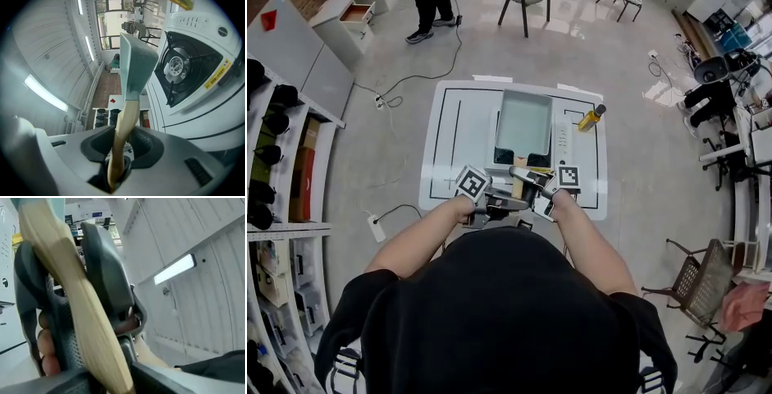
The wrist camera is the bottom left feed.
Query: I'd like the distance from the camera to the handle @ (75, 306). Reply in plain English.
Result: Relative to the camera, the handle @ (75, 306) sits at a depth of 0.06 metres.
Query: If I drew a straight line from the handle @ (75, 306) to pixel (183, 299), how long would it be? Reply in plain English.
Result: The segment joining the handle @ (75, 306) and pixel (183, 299) has a length of 2.50 metres.
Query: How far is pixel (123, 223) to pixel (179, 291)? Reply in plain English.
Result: Between pixel (123, 223) and pixel (179, 291), the distance is 2.62 metres.
